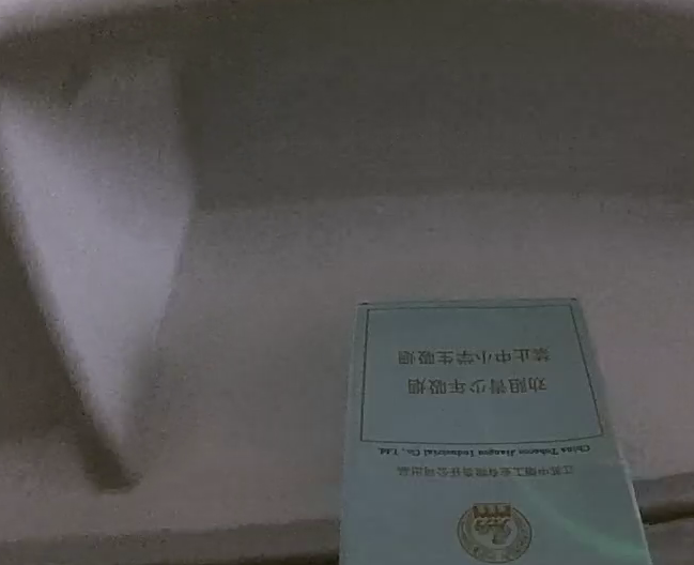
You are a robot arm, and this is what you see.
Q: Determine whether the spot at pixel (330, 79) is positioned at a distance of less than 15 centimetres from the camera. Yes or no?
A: no
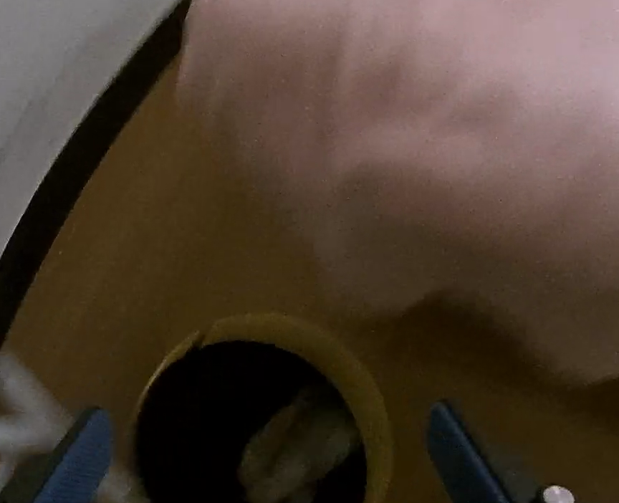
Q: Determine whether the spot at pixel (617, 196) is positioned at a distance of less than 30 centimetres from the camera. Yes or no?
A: yes
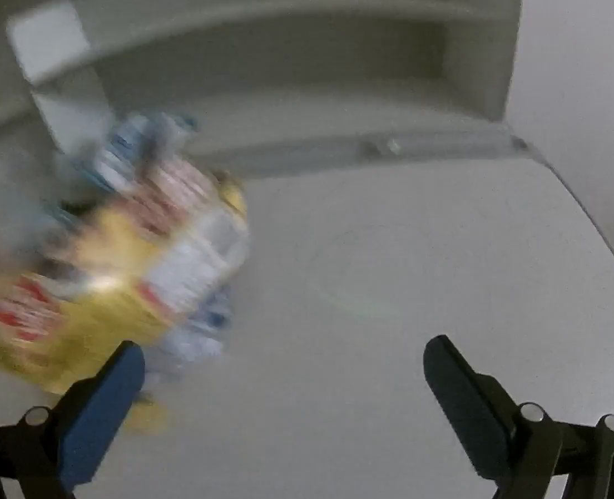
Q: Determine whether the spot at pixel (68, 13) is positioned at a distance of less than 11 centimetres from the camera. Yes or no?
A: no
